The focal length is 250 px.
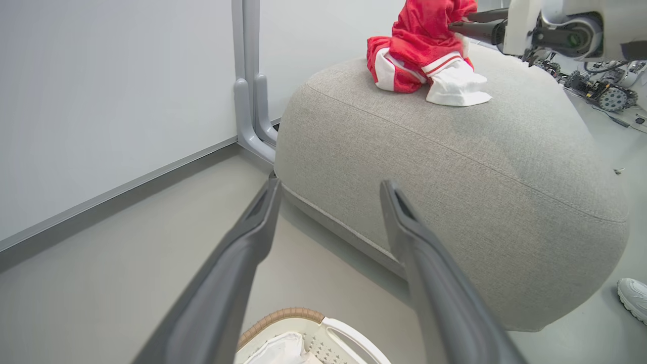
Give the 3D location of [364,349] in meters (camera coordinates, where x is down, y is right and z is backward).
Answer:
(0.203, 0.051, -0.310)

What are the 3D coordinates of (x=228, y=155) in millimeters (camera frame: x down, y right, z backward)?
(-116, -307, -786)

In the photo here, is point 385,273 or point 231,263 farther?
point 385,273

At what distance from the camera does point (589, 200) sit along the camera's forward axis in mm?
296

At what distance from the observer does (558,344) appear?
0.488 metres

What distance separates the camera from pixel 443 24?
1.194 feet

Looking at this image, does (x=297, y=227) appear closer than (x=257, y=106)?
Yes

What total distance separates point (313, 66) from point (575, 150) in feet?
2.515

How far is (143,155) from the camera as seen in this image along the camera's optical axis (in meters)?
0.541

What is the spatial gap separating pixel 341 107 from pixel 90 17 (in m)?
0.426

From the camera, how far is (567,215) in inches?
11.67

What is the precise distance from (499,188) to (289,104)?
380 mm

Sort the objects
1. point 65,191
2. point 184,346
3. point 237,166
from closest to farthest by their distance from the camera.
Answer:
point 184,346, point 65,191, point 237,166

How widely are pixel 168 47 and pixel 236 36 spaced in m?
0.169

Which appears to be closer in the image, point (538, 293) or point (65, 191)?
point (538, 293)

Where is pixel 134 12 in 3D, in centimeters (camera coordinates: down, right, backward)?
(-31.1, -33.1, -40.1)

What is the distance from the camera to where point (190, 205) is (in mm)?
619

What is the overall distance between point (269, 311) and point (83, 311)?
0.329m

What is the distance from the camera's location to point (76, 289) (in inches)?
16.97

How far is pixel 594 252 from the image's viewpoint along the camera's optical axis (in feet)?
0.953

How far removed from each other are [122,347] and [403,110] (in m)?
0.601

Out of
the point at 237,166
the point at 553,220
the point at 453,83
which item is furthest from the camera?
the point at 237,166

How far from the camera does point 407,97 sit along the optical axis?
0.404 meters
